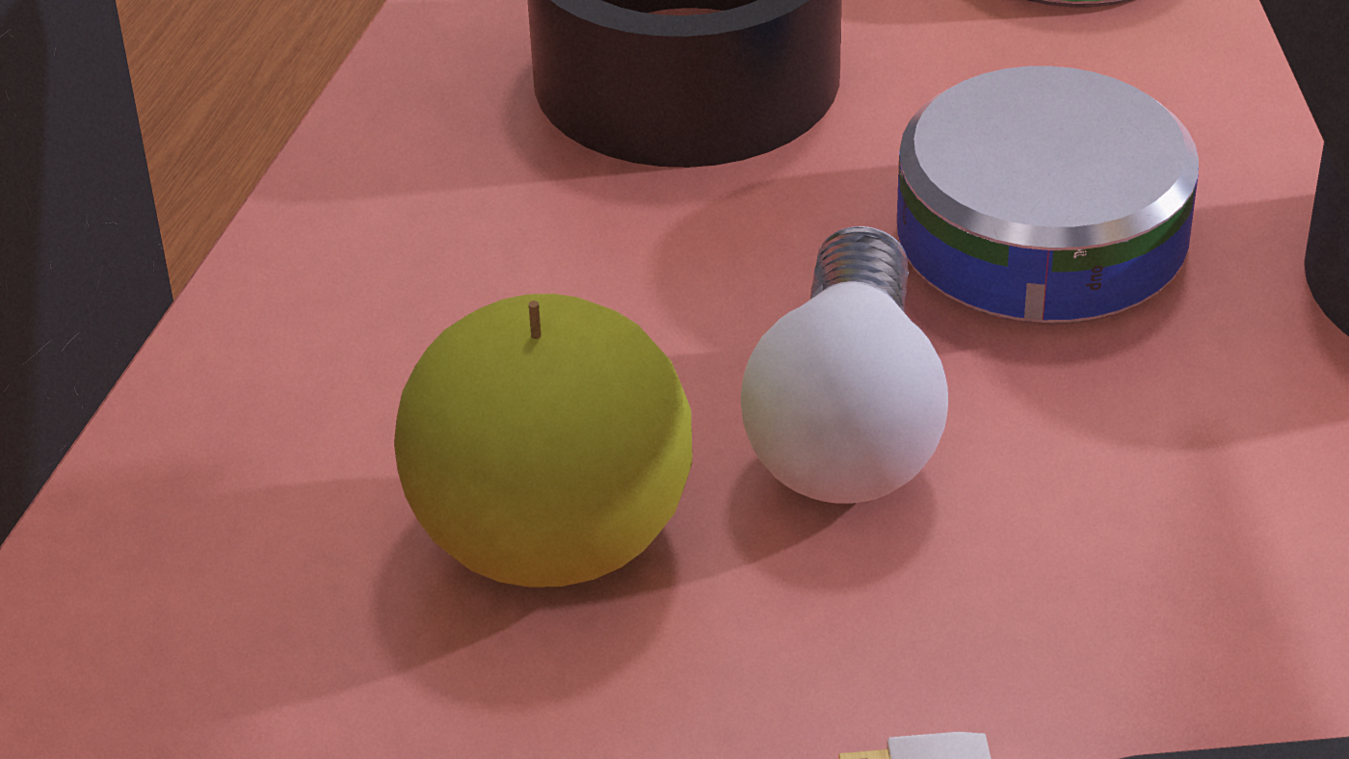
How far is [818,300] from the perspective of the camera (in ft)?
2.289

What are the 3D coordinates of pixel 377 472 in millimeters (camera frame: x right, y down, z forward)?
(-80, 25, 726)

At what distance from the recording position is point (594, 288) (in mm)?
782

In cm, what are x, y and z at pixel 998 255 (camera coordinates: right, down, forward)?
(9.0, -3.4, 74.7)

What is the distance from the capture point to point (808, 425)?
678 millimetres

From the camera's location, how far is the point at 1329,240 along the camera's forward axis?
752mm

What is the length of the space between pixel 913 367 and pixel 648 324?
11.0 cm

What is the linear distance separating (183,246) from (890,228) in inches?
58.76

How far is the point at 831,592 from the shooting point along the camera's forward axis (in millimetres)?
688

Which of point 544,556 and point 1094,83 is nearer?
point 544,556

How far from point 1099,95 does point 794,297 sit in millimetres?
108

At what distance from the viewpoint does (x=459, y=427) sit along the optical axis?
0.651 meters

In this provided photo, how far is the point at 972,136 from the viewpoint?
0.774 meters

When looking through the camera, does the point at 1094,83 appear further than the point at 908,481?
Yes

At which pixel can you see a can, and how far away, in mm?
(1045,195), 752 mm

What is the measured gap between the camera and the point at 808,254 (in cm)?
79.1

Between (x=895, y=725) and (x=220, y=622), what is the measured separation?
0.173 m

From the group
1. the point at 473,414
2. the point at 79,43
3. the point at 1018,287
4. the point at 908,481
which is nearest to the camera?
the point at 473,414
